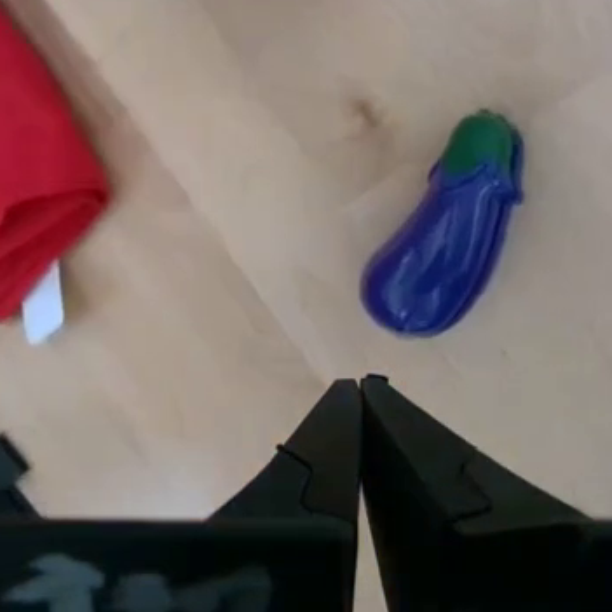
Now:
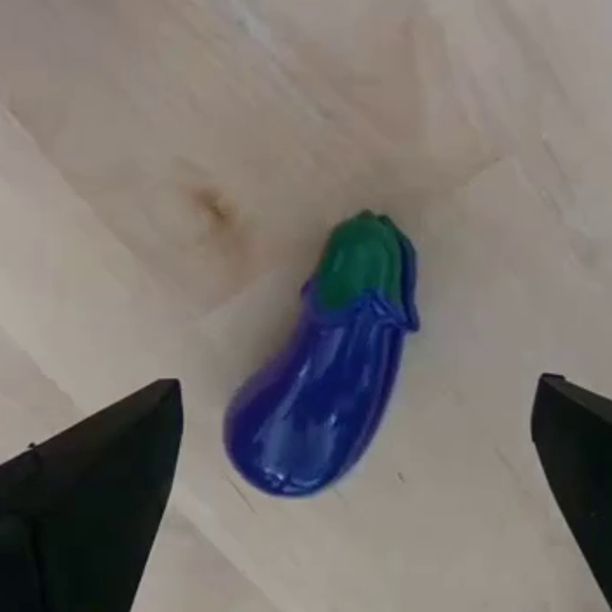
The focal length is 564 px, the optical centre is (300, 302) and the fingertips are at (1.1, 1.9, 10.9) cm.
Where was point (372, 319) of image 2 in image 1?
[484, 184]
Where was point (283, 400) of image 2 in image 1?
[409, 251]
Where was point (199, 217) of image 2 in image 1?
[354, 121]
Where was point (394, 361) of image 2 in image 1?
[502, 224]
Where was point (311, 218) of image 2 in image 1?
[442, 122]
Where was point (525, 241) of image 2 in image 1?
out of view
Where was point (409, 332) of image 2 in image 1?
[515, 203]
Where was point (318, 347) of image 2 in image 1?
[440, 206]
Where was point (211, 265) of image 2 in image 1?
[360, 161]
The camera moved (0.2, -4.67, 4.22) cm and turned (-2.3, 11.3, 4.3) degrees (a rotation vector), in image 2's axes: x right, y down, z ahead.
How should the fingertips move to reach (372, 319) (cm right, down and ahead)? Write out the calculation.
In image 1: (484, 184)
Lens distortion: small
Corrected for the turn = (484, 184) rotated by (2.3, -11.3, -4.3) degrees = (358, 157)
Disparity in y = 157 - 319 = -162 px
Pixels from centre = 157 - 302 = -145 px
Depth = (focal length * move down - pixels from centre * move ahead) / disparity = (564 * (-4.67) - (-145) * 4.22) / (-162) = (-2633.88 - (-611.9)) / (-162) = -2021.98 / (-162) = 12.5 cm
Right of the camera = (x - centre x) * depth / focal length = (372 - 300) * 12.5 / 564 = 1.6 cm
Down from the camera = (y - centre y) * depth / focal length = (319 - 302) * 12.5 / 564 = 0.4 cm
From the fingertips = (right, down, depth) - fingertips = (1.6, 0.4, 12.5) - (1.1, 1.9, 10.9) = (0.5, -1.5, 1.6) cm
Is that point where the fingertips would close? no
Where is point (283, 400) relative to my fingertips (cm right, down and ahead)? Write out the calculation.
In image 1: (409, 251)
Lens distortion: small
Corrected for the turn = (409, 251) rotated by (2.3, -11.3, -4.3) degrees = (292, 225)
Disparity in y = 225 - 400 = -175 px
Pixels from centre = 225 - 302 = -77 px
Depth = (focal length * move down - pixels from centre * move ahead) / disparity = (564 * (-4.67) - (-77) * 4.22) / (-175) = (-2633.88 - (-324.94)) / (-175) = -2308.94 / (-175) = 13.2 cm
Right of the camera = (x - centre x) * depth / focal length = (283 - 300) * 13.2 / 564 = -0.4 cm
Down from the camera = (y - centre y) * depth / focal length = (400 - 302) * 13.2 / 564 = 2.3 cm
From the fingertips = (right, down, depth) - fingertips = (-0.4, 2.3, 13.2) - (1.1, 1.9, 10.9) = (-1.5, 0.4, 2.3) cm
Is that point where the fingertips would close? no
